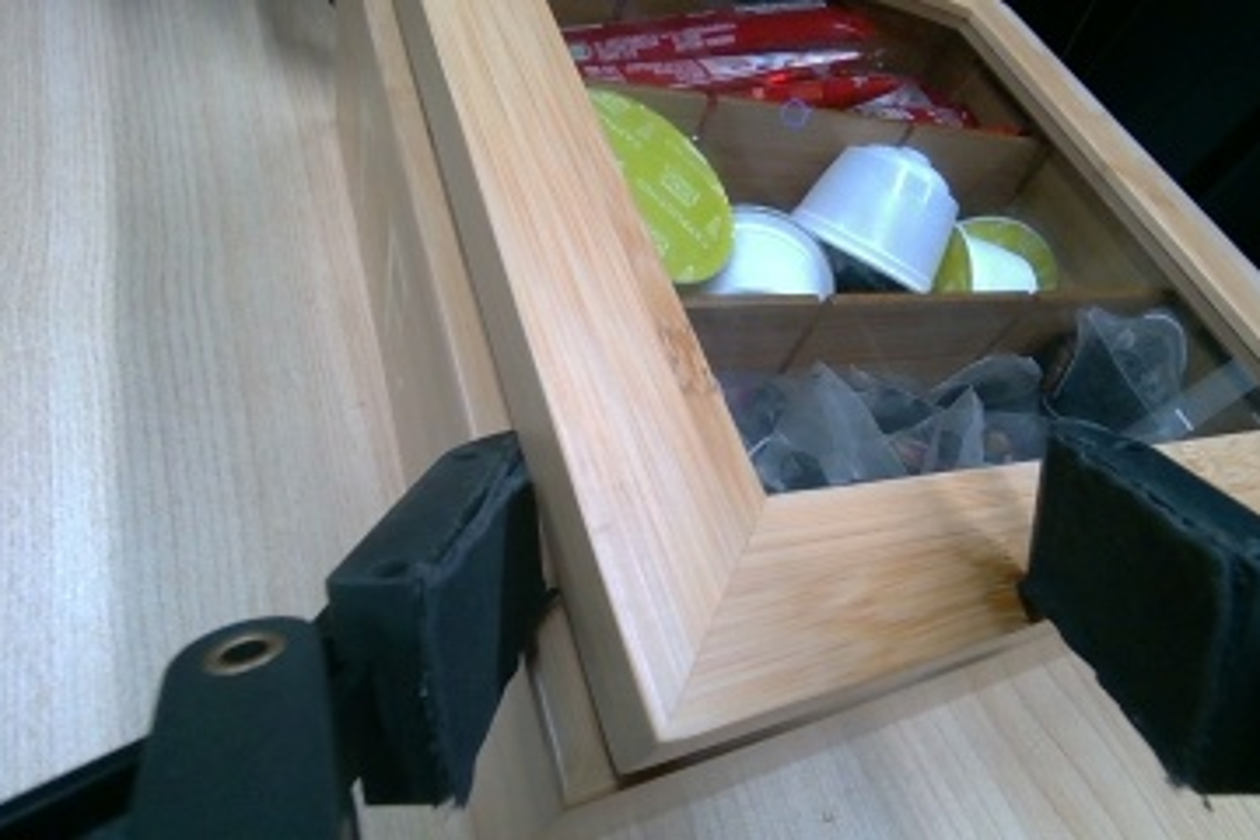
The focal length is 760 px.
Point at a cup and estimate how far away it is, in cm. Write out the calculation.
Location: (876, 208)
Edges: (826, 171), (947, 240)
Span in the image = √((947 − 826)² + (240 − 171)²) = 139 px
Real span ≈ 4.0 cm
Depth = focal length × real span / span in the image = 760 × 4.0 / 139 = 21.9 cm
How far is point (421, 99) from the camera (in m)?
0.149
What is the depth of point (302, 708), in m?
0.055
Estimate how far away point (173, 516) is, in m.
0.160
